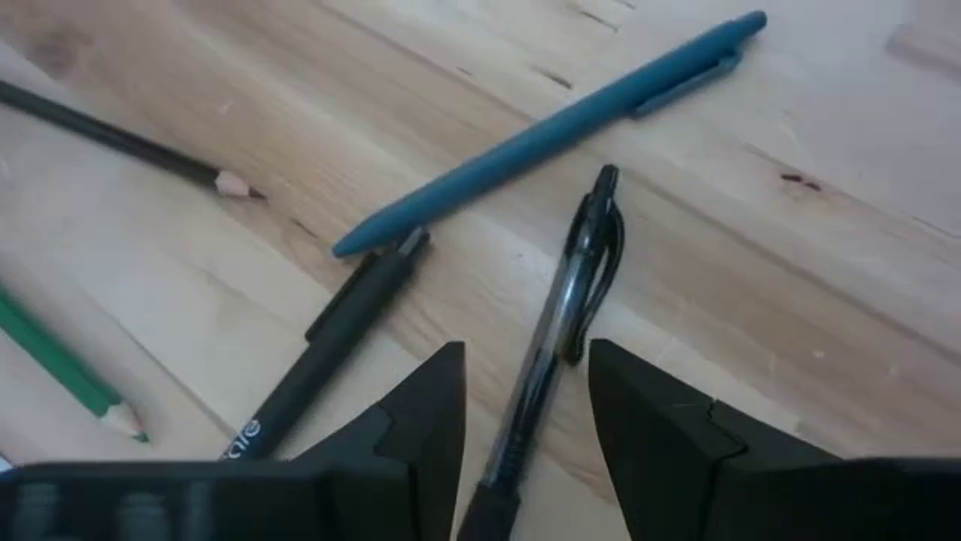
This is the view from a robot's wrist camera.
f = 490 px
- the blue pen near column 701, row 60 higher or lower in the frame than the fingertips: Higher
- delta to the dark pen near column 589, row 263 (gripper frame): Right by 1.8 cm / up by 1.2 cm / forward by 2.6 cm
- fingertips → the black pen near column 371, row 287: 4.7 cm
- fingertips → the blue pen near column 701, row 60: 10.4 cm
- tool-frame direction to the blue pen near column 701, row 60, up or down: Up
